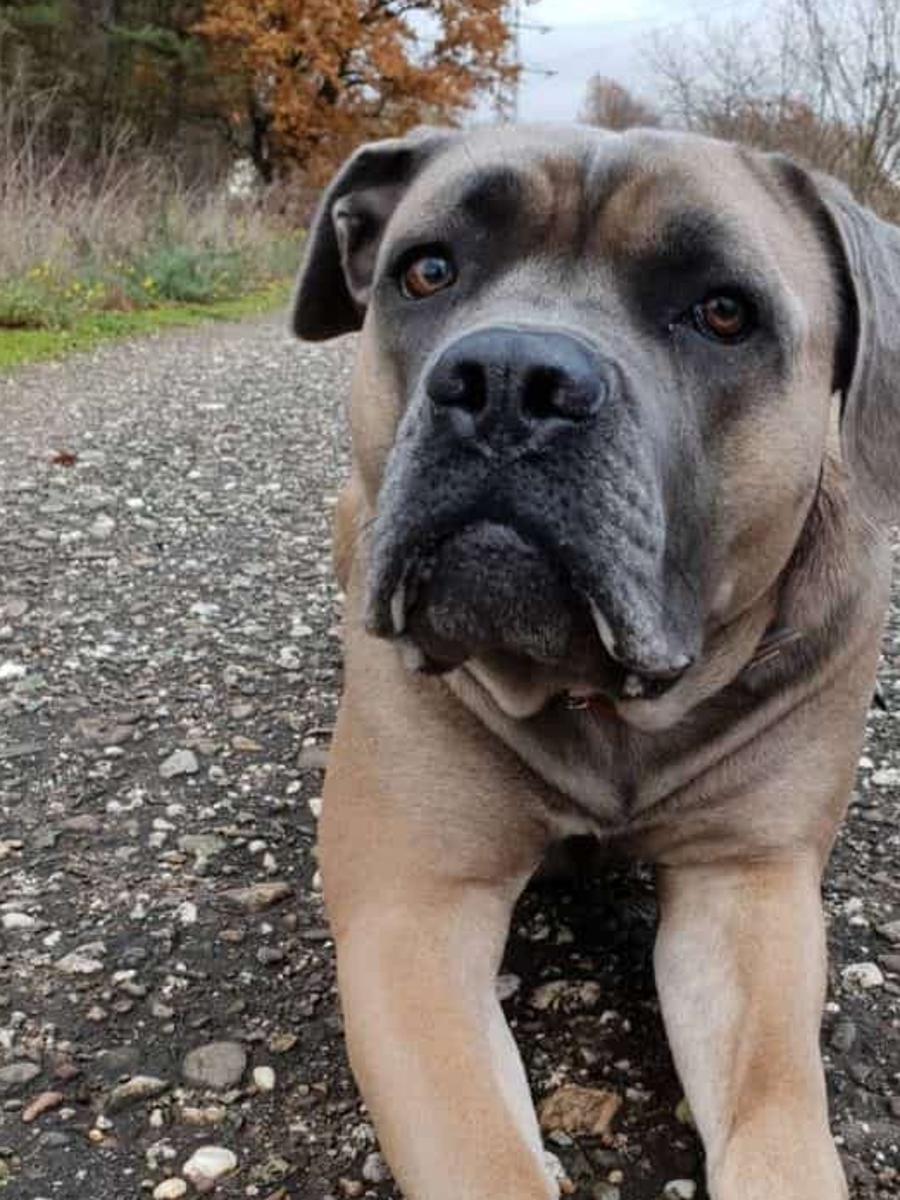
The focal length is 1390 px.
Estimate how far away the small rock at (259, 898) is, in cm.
56.6
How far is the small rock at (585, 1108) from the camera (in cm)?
44.7
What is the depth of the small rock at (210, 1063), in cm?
46.3
